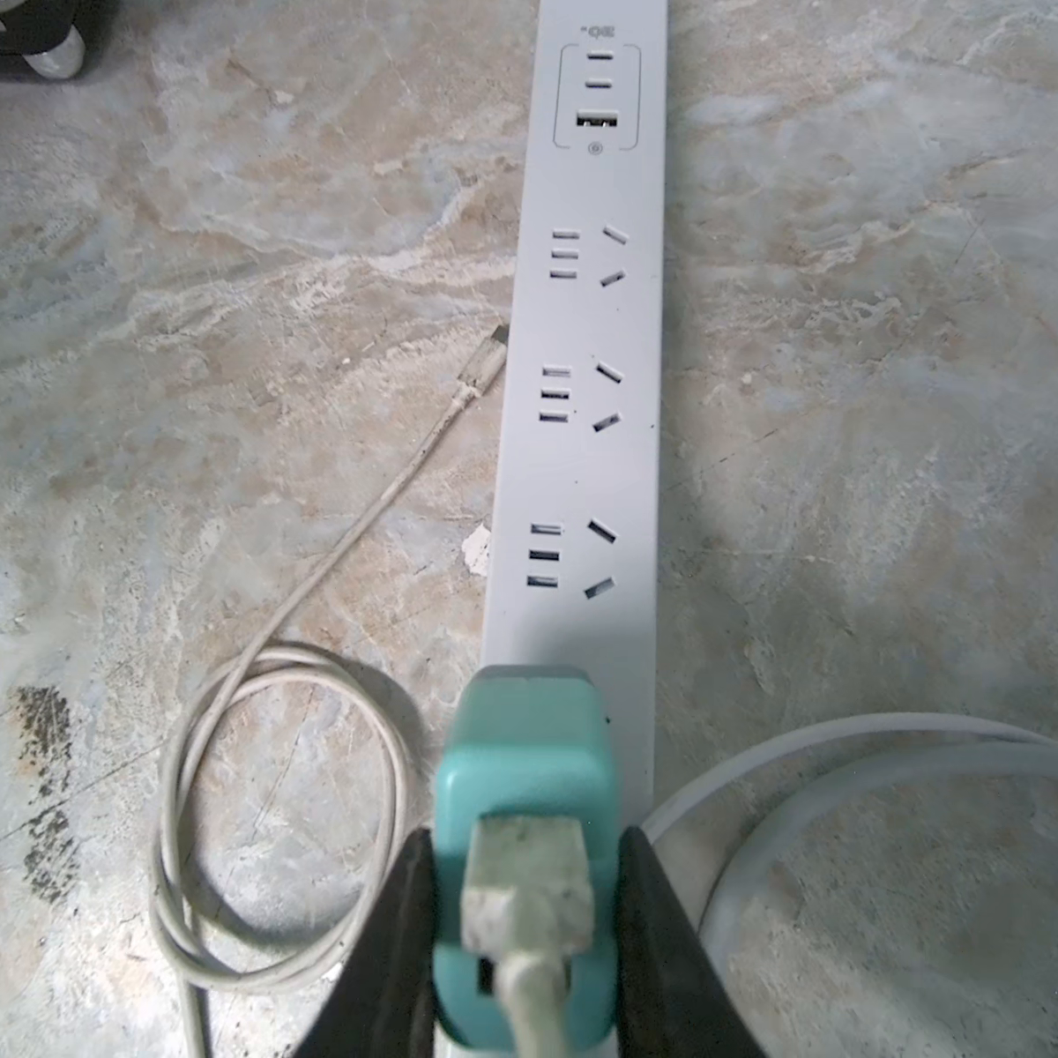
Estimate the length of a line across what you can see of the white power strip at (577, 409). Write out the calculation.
Physical size ~ 4.2 cm
Edge pixels: (504, 408), (659, 412)
Size in pixels = sqrt((659 - 504)**2 + (412 - 408)**2) = 155 px
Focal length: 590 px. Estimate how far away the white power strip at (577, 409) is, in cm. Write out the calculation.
Depth = focal length * physical size / size in pixels = 590 * 4.2 / 155 = 16.0 cm
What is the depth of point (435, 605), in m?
0.180
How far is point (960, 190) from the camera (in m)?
0.212
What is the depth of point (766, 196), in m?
0.214
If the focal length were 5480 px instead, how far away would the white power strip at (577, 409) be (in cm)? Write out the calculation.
Depth = focal length * physical size / size in pixels = 5480 * 4.2 / 155 = 148.5 cm
